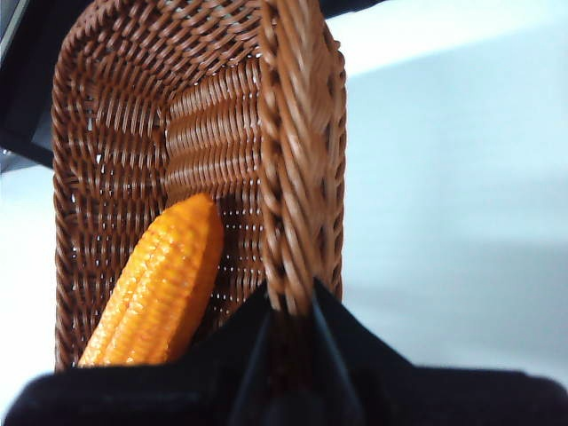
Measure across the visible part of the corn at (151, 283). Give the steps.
True size ~ 4.5 cm
Opposite edges: (123, 270), (204, 309)
Size in pixels = sqrt((204 - 123)**2 + (309 - 270)**2) = 90 px
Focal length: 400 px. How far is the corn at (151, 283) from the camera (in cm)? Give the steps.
Distance = focal length * true size / size in pixels = 400 * 4.5 / 90 = 20.0 cm
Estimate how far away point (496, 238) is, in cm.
26.8
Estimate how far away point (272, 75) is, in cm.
11.7
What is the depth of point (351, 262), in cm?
32.1
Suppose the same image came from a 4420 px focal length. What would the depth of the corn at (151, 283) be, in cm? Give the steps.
Distance = focal length * true size / size in pixels = 4420 * 4.5 / 90 = 221.0 cm
